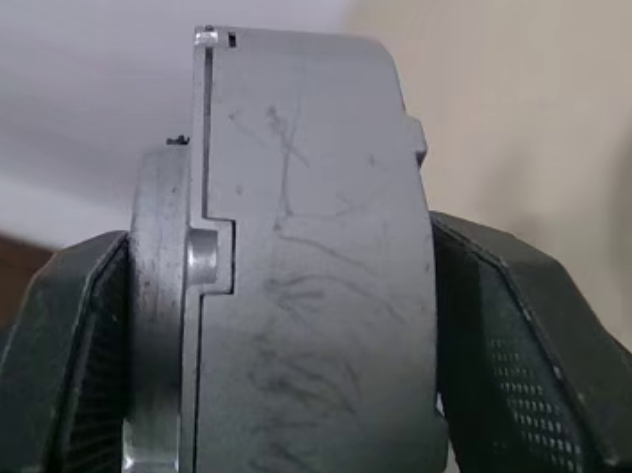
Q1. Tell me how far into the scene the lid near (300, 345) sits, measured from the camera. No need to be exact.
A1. 8 centimetres

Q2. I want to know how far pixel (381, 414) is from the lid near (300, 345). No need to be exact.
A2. 1 centimetre

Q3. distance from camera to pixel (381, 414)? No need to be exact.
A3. 8 centimetres

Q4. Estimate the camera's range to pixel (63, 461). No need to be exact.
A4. 6 centimetres

